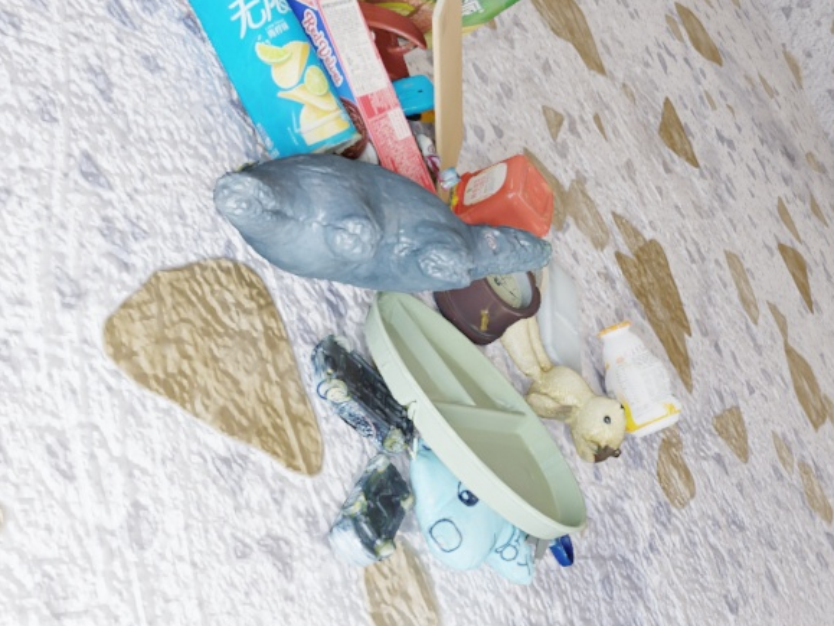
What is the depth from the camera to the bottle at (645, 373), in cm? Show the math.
Edges: (613, 325), (660, 430)
Physical span parallel to the image plane ≈ 11.4 cm
Apparent span = √((660 − 613)² + (430 − 325)²) = 115 px
Focal length ≈ 1320 px
Distance = focal length × physical span / apparent span = 1320 × 11.4 / 115 = 130.9 cm
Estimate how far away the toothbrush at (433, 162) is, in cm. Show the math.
Edges: (422, 127), (451, 188)
Physical span parallel to the image plane ≈ 5.5 cm
Apparent span = √((451 − 422)² + (188 − 127)²) = 68 px
Distance = focal length × physical span / apparent span = 1320 × 5.5 / 68 = 106.8 cm
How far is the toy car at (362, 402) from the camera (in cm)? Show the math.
Edges: (312, 350), (412, 447)
Physical span parallel to the image plane ≈ 9.8 cm
Apparent span = √((412 − 312)² + (447 − 350)²) = 139 px
Distance = focal length × physical span / apparent span = 1320 × 9.8 / 139 = 93.1 cm
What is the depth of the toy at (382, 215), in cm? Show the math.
Edges: (213, 194), (551, 256)
Physical span parallel to the image plane ≈ 24.5 cm
Apparent span = √((551 − 213)² + (256 − 194)²) = 344 px
Distance = focal length × physical span / apparent span = 1320 × 24.5 / 344 = 94.0 cm
